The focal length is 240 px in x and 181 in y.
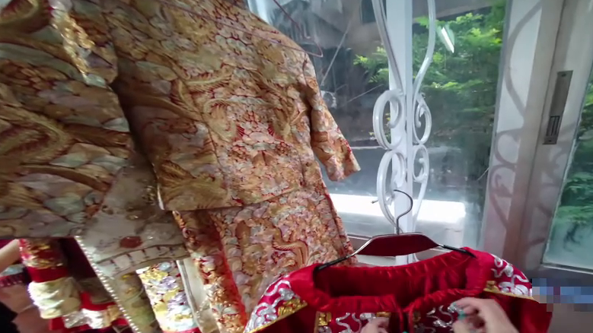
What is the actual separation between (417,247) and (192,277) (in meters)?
0.484

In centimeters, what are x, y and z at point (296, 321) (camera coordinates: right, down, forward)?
(-0.5, 31.7, 35.6)

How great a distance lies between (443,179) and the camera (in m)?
0.589

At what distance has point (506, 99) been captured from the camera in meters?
0.448

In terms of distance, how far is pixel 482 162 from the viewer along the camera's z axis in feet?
1.713

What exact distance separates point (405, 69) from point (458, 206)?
3.648 ft

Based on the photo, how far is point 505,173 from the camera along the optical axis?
18.91 inches

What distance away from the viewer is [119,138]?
0.438 metres

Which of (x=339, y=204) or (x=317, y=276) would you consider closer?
(x=317, y=276)

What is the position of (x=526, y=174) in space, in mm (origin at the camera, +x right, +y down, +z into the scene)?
(530, 15, 446)

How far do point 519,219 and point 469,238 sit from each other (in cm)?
16.1

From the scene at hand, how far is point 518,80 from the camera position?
0.427m

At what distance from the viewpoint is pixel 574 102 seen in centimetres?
37.1

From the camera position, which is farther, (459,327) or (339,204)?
(339,204)

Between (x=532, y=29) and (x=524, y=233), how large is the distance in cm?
59.7

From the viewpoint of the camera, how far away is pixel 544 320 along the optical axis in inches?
10.25

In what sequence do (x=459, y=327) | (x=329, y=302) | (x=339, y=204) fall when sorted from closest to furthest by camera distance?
(x=459, y=327) < (x=329, y=302) < (x=339, y=204)

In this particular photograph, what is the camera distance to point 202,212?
0.495 meters

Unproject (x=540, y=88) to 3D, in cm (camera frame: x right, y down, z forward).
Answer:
(48.2, -21.9, 40.4)

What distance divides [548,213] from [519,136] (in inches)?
10.55

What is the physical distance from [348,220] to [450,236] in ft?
1.185

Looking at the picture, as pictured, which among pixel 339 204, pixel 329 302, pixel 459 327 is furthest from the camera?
pixel 339 204

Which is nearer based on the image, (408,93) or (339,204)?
(408,93)
